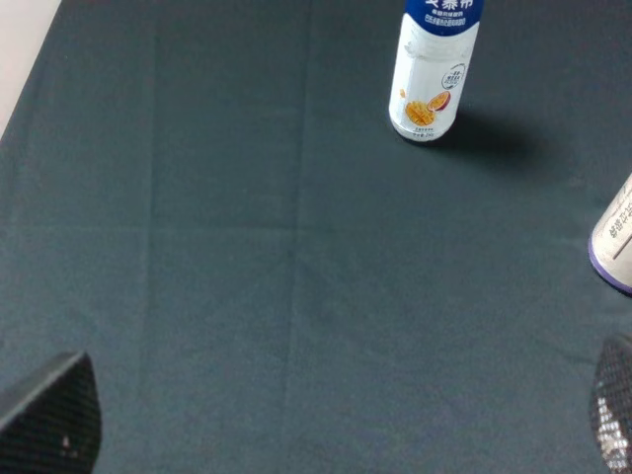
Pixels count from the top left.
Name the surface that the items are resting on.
A dark, creased cloth
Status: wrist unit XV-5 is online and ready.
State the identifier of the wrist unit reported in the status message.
The wrist unit's identifier is XV-5.
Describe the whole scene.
A white and blue container with fruit pictured on it stands near the top of a dark, creased cloth. Part of another pale container with a purplish rim shows at the right edge. Dark, textured gripper fingertips are visible in the lower corners.
Tell me the distance from the camera to the spot at pixel (554, 143). Give it in inches. Tell me briefly.
Maybe 17.9 in.
How far apart are the spot at pixel (484, 156) and the bottle at pixel (432, 74) in real space, point to point? Give it in inches. Tell me briefly.
3.2 in or so.
Compare the spot at pixel (78, 411) with the bottle at pixel (432, 74): which one is closer to the camera? Tell me briefly.
The spot at pixel (78, 411) is the nearer one.
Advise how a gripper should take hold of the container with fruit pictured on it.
Close the fingers gently around its sides and keep it upright while lifting.
Measure how far the spot at pixel (78, 411) and the spot at pixel (89, 443) are from each other. Give it in inches. Tell me briefly.
Somewhere around 0.3 in.
